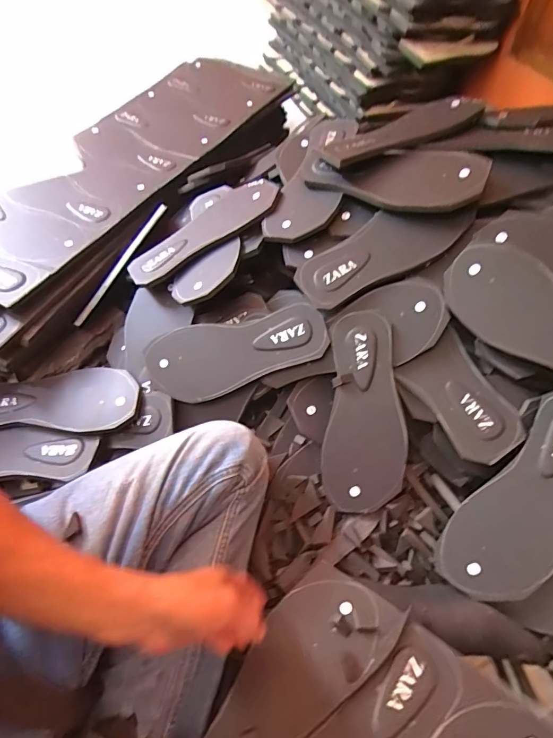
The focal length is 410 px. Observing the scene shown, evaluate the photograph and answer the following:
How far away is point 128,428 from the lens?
1.771ft

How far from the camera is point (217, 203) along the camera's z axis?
64.3 cm

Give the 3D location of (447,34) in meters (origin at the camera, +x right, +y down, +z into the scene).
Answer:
(0.316, -0.616, 0.748)

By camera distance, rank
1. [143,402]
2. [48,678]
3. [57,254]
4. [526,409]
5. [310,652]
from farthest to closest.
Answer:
1. [57,254]
2. [143,402]
3. [526,409]
4. [310,652]
5. [48,678]

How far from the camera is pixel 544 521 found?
430mm

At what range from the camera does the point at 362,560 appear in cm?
48.6

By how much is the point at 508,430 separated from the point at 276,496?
0.285m

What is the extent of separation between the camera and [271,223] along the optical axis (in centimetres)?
57.7

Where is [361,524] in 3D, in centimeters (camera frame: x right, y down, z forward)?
(10.4, 18.9, 49.4)

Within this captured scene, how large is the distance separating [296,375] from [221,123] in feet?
1.830

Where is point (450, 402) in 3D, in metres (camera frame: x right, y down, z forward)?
(0.214, 0.041, 0.498)

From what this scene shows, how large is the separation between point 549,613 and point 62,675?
1.550 feet

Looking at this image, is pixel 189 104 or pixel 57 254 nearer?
pixel 57 254

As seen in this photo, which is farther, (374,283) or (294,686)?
(374,283)

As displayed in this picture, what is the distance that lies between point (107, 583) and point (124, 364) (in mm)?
349

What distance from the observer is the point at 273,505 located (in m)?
0.513

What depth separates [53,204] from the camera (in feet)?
2.228

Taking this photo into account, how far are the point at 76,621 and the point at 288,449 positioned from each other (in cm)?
30.1

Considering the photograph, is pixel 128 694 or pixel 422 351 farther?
pixel 422 351

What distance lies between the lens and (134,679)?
38.0 cm

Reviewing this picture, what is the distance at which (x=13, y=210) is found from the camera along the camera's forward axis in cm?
66.3

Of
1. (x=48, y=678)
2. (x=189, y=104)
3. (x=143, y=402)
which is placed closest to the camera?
(x=48, y=678)

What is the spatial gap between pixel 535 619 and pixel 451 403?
0.783 ft
